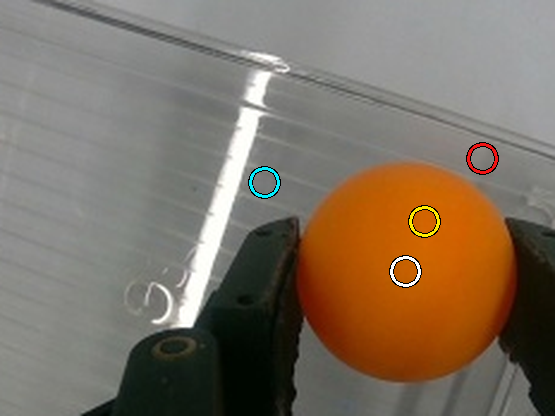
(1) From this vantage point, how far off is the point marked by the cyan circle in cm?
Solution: 18.4 cm
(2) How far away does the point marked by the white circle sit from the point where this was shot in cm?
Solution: 6.9 cm
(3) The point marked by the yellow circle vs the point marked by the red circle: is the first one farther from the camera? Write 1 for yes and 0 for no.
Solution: 0
